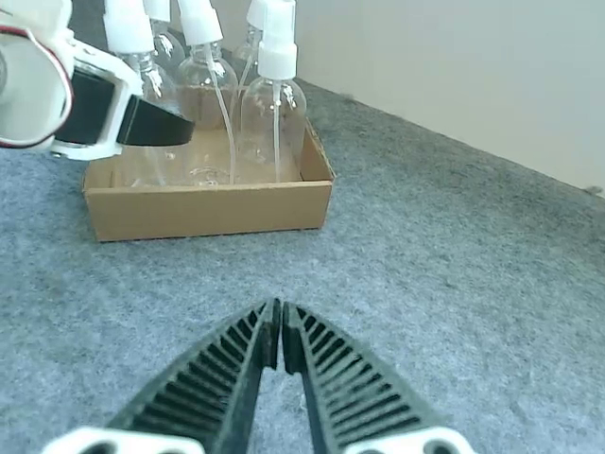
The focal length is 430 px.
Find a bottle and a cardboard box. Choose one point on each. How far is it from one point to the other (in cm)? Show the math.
Bottle: pixel (274, 101), depth ≈ 25.7 cm
Cardboard box: pixel (163, 212), depth ≈ 26.8 cm
Gap in the image plane ≈ 9.7 cm
Depth gap = 26.8 - 25.7 = 1.1 cm
Straight-line distance = √(gap in the image plane² + depth gap²) = √(9.7² + 1.1²) = 9.8 cm
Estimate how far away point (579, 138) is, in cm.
39.0
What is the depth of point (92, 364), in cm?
21.3
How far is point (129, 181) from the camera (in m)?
0.33
